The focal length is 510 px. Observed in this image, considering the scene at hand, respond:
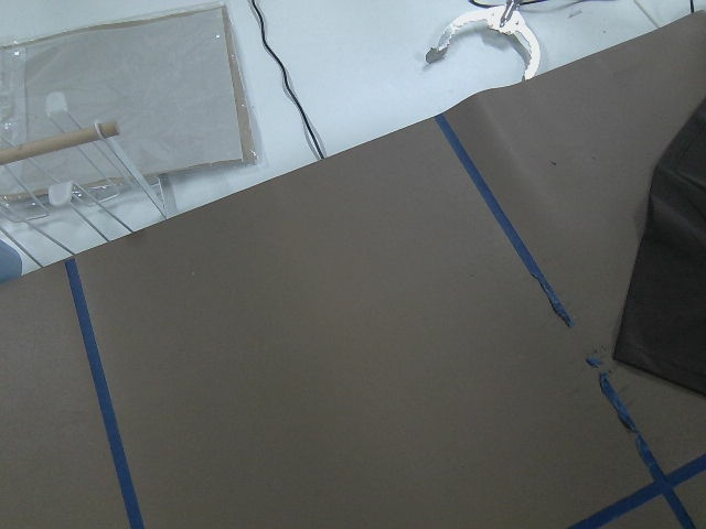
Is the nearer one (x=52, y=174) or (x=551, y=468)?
(x=551, y=468)

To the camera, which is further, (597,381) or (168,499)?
(597,381)

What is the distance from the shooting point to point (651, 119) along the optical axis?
547mm

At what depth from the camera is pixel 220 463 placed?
1.410 ft

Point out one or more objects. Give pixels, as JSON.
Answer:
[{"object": "clear tray", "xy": [120, 99]}]

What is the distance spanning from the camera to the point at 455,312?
18.64 inches

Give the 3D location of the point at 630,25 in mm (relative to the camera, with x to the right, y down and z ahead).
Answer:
(395, -345, 728)

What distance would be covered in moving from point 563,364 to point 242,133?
464mm

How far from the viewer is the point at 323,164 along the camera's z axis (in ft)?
1.743

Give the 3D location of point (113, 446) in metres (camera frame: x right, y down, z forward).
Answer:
(-0.204, 0.153, 0.436)

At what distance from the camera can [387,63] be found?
71.0cm

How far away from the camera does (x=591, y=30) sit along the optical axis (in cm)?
72.7

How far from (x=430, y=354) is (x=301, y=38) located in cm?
50.6

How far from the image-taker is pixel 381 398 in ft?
1.467

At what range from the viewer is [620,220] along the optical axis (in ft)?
1.655

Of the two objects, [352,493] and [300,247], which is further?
[300,247]

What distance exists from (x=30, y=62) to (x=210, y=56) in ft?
0.820

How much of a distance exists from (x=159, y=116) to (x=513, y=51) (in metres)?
0.490
